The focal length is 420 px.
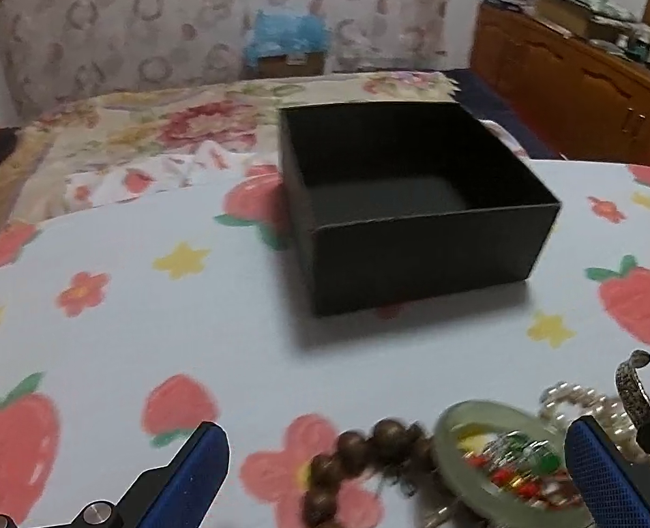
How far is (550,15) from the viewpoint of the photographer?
139.8 cm

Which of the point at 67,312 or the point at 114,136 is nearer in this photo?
the point at 67,312

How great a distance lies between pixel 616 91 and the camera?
1.156 metres

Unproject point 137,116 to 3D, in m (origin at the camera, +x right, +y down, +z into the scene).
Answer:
(-0.553, -0.427, 1.079)

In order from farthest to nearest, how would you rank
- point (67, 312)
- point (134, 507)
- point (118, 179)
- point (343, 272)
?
point (118, 179) > point (67, 312) > point (343, 272) > point (134, 507)

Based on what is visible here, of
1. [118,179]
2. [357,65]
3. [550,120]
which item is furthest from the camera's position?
[357,65]

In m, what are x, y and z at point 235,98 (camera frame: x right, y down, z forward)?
(-0.271, -0.478, 1.138)

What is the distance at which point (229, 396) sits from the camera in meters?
0.177

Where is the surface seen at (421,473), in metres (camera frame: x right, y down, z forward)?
(0.036, 0.083, 0.149)

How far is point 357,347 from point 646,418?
13.4 cm

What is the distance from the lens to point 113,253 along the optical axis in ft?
0.808

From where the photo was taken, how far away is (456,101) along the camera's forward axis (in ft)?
3.863

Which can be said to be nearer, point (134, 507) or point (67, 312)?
point (134, 507)

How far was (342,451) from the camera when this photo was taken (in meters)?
0.147

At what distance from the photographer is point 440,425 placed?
13.4 cm

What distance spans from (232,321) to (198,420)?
5.5 centimetres

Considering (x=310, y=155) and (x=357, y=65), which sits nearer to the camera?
(x=310, y=155)

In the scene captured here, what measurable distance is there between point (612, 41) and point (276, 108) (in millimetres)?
1373

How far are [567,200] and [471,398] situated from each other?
0.680 feet

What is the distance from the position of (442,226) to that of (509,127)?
40.40 inches

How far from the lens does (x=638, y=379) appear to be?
133 mm

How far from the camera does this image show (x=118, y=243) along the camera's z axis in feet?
0.832

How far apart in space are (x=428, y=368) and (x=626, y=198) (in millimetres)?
274
